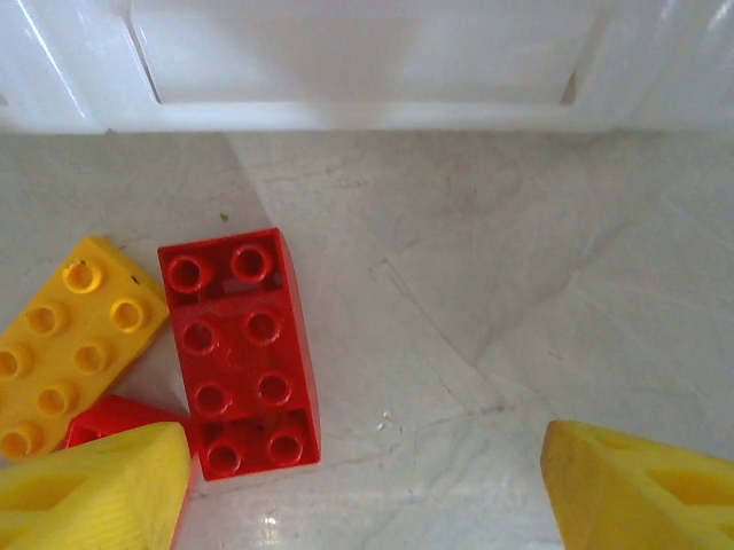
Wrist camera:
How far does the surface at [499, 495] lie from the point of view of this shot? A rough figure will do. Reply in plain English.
Looks like 14 cm.
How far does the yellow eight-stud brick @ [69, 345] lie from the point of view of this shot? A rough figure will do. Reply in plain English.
Looks like 12 cm.
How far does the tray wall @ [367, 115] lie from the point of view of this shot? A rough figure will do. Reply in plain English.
Looks like 10 cm.
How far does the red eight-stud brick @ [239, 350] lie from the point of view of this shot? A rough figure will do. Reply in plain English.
Looks like 12 cm.
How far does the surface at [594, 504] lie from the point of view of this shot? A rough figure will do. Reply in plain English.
Looks like 7 cm.
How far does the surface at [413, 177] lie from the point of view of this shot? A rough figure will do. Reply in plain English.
Looks like 13 cm.
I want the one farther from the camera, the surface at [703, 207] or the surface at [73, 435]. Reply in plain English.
Looks like the surface at [703, 207].
